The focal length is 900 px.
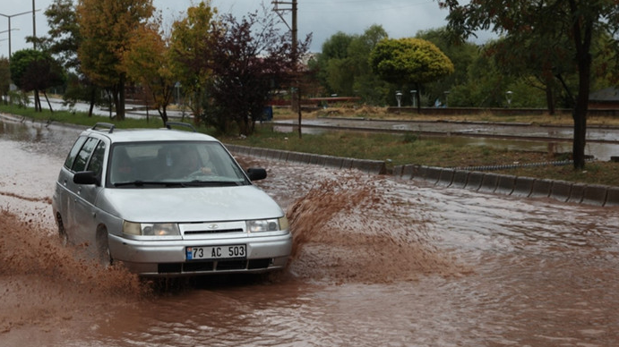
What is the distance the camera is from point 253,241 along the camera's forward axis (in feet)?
24.7

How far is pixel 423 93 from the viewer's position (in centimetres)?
6701

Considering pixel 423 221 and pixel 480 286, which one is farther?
pixel 423 221

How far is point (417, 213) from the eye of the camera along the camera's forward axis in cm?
1267

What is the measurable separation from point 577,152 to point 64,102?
46.6 metres

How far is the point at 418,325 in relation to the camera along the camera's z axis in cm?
658

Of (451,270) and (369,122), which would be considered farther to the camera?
(369,122)

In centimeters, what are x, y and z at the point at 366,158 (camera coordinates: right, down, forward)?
(130, -34, 2049)

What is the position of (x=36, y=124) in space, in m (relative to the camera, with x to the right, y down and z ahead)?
(-14.70, -2.63, 48.05)

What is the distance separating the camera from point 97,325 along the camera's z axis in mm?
6617

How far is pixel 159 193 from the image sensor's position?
8.06 metres

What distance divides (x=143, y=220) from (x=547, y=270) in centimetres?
388

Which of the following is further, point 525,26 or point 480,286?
point 525,26

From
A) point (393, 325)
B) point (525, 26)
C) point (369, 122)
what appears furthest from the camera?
point (369, 122)

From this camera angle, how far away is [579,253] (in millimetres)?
9495

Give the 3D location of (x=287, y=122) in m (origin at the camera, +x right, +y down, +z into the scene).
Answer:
(-1.16, -2.67, 46.66)

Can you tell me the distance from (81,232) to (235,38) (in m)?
22.5

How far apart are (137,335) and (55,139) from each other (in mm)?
27047

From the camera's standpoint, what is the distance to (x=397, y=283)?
8.10m

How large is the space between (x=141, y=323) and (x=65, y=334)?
1.94 feet

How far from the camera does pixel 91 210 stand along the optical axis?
8332mm

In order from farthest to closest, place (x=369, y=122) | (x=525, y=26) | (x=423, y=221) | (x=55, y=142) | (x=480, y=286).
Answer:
(x=369, y=122), (x=55, y=142), (x=525, y=26), (x=423, y=221), (x=480, y=286)

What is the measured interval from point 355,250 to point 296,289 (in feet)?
6.46
